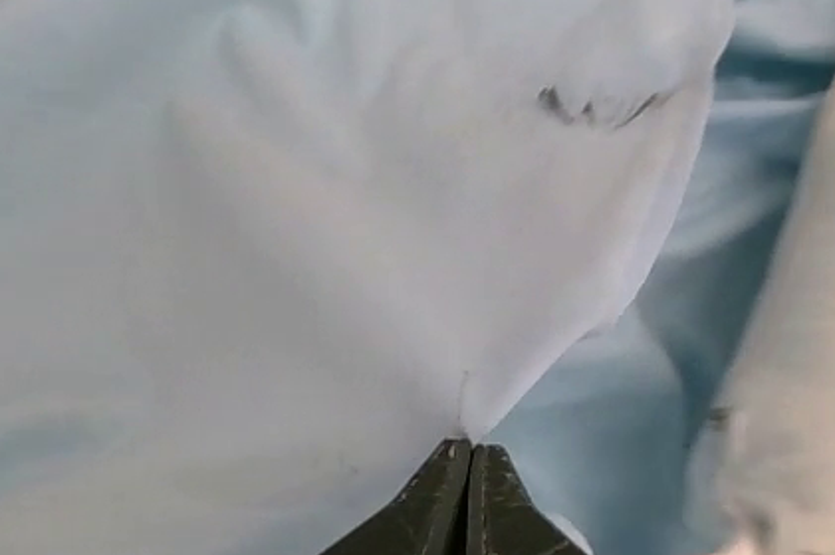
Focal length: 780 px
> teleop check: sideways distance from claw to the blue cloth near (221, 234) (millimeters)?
Left: 113 mm
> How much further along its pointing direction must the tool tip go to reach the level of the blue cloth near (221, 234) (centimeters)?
Roughly 17.7 cm
